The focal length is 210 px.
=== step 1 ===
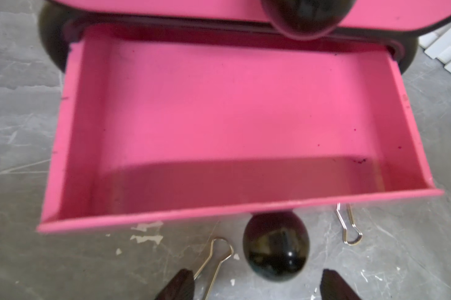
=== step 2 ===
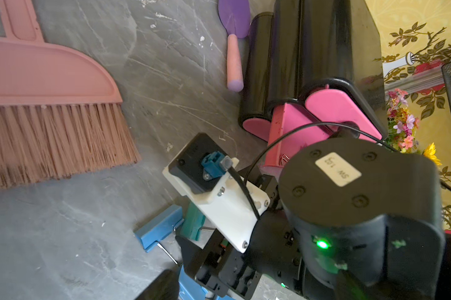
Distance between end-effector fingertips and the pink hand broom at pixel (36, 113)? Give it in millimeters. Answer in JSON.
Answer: {"estimate_mm": 221}
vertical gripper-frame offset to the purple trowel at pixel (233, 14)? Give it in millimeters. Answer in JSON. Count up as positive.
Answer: {"up_mm": 147}
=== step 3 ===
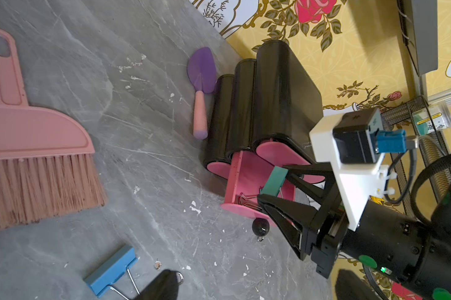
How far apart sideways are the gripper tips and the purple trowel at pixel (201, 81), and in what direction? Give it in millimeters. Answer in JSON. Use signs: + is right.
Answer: {"right_mm": -108}
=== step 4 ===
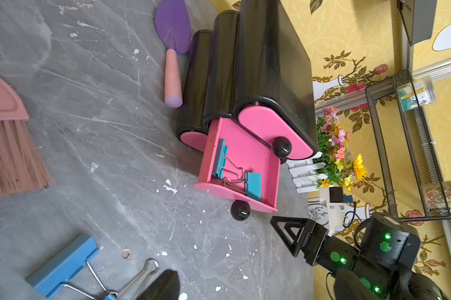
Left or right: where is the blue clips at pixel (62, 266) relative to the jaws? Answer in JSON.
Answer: {"estimate": "left"}
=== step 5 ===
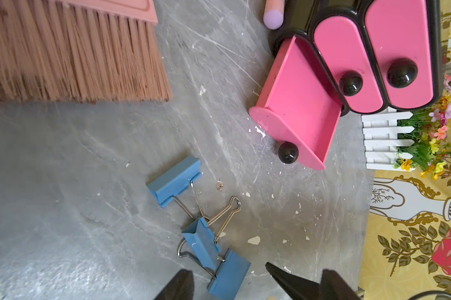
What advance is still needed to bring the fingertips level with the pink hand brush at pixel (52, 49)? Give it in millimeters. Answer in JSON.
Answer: {"estimate_mm": 91}
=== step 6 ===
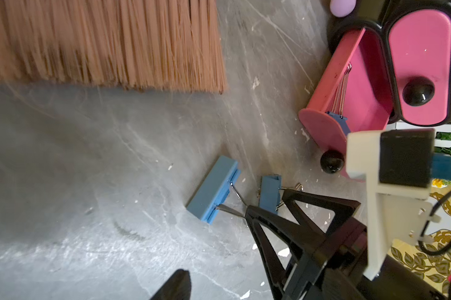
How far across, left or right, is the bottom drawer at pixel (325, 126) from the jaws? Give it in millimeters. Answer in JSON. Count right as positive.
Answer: {"right_mm": 79}
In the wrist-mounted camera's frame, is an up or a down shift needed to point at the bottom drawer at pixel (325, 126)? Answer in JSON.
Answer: {"estimate": "up"}
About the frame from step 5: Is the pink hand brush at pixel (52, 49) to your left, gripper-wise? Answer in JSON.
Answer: {"estimate": true}
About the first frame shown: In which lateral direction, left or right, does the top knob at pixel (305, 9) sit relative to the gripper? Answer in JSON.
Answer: {"estimate": "right"}
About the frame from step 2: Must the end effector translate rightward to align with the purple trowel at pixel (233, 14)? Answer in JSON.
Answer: {"estimate": false}
